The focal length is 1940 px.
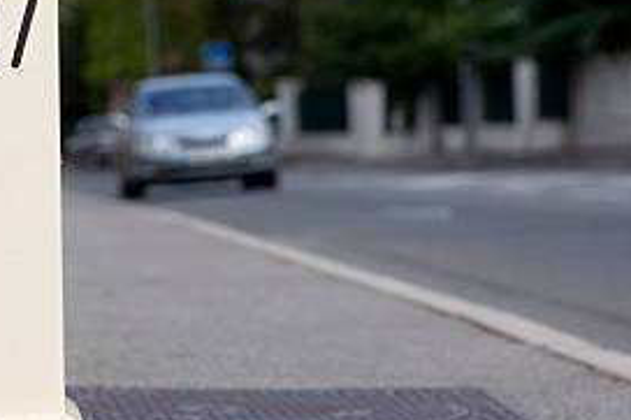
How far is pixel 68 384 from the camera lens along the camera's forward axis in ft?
19.7

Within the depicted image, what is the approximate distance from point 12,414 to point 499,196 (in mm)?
17190

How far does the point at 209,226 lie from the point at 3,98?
472 inches

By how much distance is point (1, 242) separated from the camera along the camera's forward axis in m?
3.36

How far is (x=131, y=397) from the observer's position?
568 cm

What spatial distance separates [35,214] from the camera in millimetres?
3361

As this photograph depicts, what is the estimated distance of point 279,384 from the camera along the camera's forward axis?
6100 mm

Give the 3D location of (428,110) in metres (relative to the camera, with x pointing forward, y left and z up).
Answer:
(51.24, -2.97, 2.64)

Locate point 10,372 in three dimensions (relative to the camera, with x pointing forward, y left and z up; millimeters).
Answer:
(3379, 532, -283)

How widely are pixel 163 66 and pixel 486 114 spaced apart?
17.5 metres

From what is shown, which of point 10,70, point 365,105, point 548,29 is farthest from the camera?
point 365,105

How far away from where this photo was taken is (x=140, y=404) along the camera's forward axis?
5540 mm

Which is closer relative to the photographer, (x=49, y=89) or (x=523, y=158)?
(x=49, y=89)

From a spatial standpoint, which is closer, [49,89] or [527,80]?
[49,89]

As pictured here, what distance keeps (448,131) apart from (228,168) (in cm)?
2742

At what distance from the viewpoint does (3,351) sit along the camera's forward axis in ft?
11.1

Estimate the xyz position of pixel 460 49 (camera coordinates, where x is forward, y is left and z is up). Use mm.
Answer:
(42555, -3184, 3515)

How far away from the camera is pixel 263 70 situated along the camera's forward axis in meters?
60.8

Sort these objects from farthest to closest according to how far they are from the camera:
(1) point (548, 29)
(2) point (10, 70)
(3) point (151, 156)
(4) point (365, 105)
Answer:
(4) point (365, 105), (1) point (548, 29), (3) point (151, 156), (2) point (10, 70)

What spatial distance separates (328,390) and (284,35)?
53.2 meters

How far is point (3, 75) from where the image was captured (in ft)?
11.0

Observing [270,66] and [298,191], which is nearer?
[298,191]

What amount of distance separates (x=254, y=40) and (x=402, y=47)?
11.3 metres
